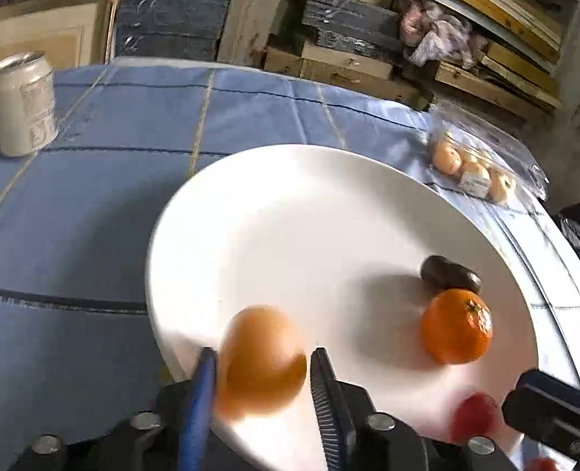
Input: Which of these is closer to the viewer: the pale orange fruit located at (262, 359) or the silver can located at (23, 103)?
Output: The pale orange fruit
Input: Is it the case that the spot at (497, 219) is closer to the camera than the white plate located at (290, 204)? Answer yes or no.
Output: No
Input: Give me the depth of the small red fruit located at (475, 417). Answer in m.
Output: 0.132 m
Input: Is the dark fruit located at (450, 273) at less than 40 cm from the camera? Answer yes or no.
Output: Yes
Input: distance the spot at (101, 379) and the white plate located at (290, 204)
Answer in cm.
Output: 17.2 cm
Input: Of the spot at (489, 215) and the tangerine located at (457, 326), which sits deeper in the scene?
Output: The spot at (489, 215)
